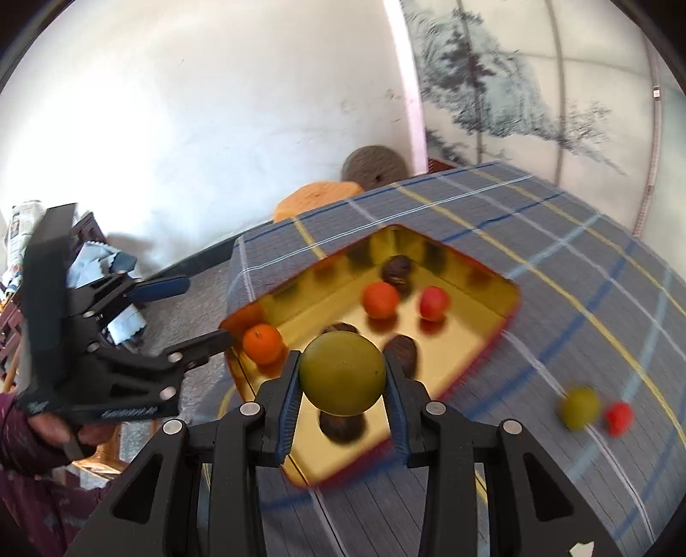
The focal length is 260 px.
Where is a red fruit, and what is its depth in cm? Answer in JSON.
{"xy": [434, 302], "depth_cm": 23.4}
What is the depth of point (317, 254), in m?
0.375
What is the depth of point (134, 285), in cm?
17.2
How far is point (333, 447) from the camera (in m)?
0.180
